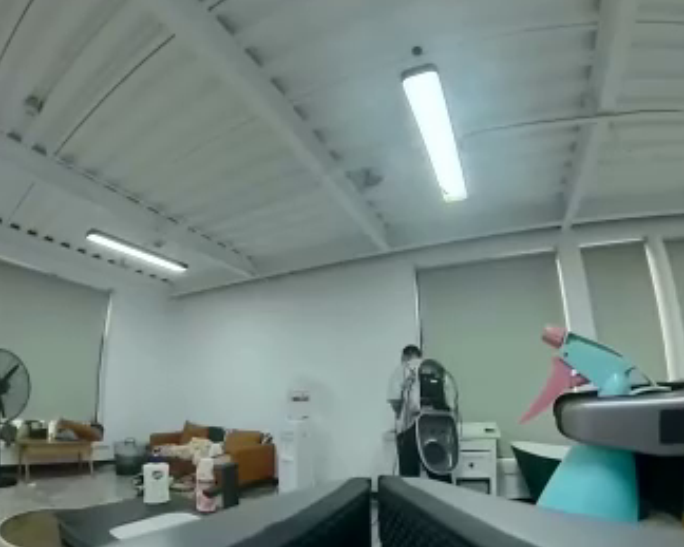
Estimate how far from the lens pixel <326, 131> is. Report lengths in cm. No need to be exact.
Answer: Roughly 216 cm.
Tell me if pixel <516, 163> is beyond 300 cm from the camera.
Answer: nope
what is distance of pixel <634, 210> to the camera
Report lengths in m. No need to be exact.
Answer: About 2.40 m from the camera.
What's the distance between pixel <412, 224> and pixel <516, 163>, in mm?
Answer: Looks like 1282 mm.
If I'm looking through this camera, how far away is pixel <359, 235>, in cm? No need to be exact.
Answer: Somewhere near 362 cm.
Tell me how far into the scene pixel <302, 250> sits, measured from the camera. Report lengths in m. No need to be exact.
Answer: 3.97 m from the camera.
